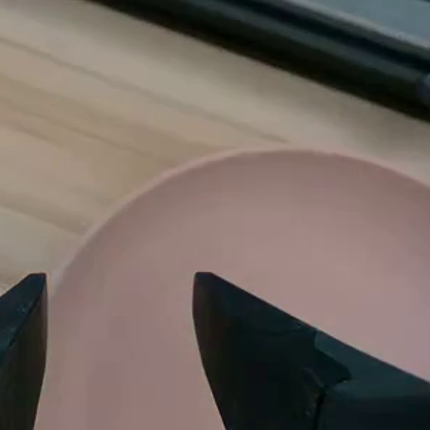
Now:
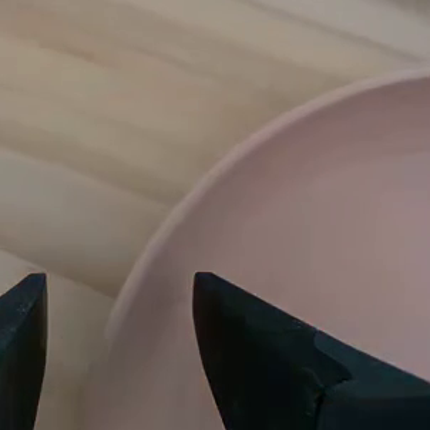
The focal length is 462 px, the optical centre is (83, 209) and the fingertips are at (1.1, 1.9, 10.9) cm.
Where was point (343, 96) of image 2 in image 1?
[220, 157]
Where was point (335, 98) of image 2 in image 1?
[213, 159]
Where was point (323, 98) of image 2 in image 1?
[202, 159]
